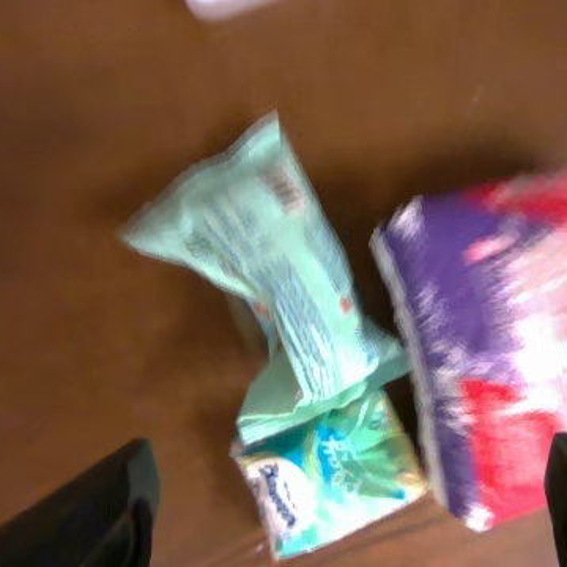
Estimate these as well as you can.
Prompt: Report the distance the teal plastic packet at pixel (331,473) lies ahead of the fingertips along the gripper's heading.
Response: 7.5 centimetres.

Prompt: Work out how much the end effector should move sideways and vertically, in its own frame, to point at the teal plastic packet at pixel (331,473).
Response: 0.9 centimetres left / 8.0 centimetres down.

